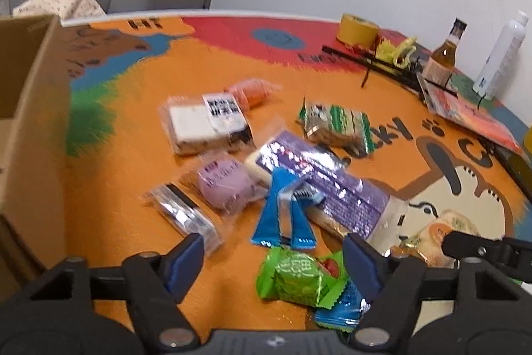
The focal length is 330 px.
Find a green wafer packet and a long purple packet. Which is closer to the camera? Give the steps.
Green wafer packet: pixel (336, 122), depth ≈ 33.2 cm
Long purple packet: pixel (323, 182), depth ≈ 24.3 cm
Comparison: 24.3 < 33.2
Closer: long purple packet
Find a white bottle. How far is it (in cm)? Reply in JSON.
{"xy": [502, 54], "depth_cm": 59.7}
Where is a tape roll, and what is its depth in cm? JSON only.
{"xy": [356, 28], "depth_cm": 58.7}
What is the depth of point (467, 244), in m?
0.179
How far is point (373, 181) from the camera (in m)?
0.311
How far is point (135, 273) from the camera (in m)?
0.085
